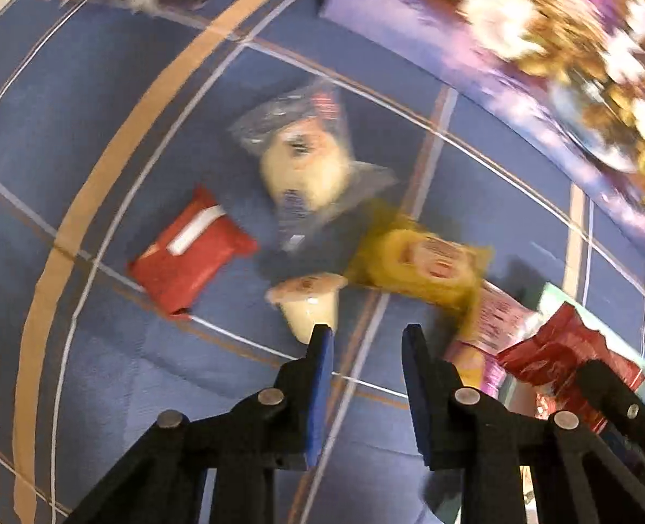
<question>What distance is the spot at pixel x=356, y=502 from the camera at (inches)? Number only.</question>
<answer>8.1</answer>
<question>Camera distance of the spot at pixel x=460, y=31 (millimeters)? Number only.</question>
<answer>235</answer>
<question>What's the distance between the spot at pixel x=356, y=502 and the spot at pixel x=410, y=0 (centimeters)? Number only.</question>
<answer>43.0</answer>
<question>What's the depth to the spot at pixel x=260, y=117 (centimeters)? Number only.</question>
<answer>21.5</answer>
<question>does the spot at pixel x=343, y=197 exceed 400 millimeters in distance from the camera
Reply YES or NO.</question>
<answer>NO</answer>
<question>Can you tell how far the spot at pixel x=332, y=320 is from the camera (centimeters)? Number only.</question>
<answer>21.1</answer>
